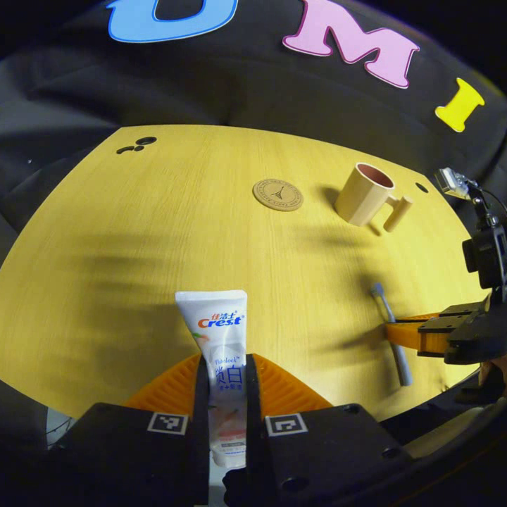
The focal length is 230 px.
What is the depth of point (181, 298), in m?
0.105
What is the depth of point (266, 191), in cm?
38.7
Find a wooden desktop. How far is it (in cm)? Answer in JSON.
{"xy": [132, 246], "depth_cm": 29.6}
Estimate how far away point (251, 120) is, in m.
0.531
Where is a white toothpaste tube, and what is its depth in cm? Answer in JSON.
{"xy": [222, 331], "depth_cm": 11.4}
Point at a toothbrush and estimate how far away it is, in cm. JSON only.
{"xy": [402, 365], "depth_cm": 20.3}
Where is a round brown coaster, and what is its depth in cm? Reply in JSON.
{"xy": [277, 195], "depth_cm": 38.1}
